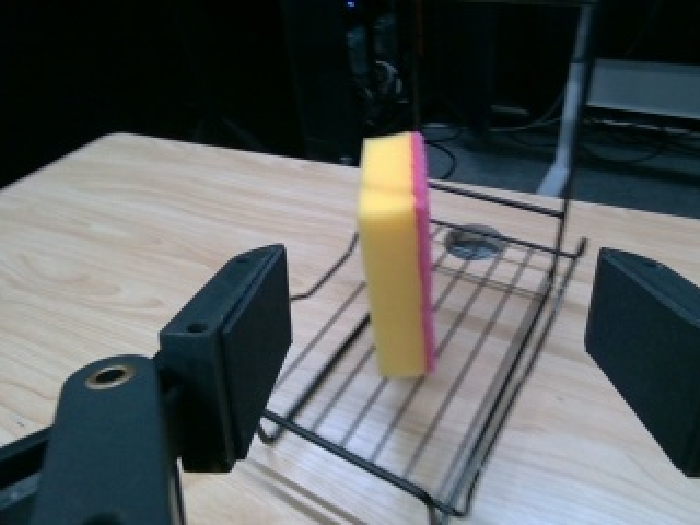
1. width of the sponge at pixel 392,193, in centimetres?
2.8 cm
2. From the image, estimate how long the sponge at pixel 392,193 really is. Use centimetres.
12.4 cm
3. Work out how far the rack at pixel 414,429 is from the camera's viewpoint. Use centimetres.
27.3 cm
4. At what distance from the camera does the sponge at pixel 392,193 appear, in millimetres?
198 mm
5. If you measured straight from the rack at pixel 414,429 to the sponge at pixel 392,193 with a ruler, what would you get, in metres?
0.146 m
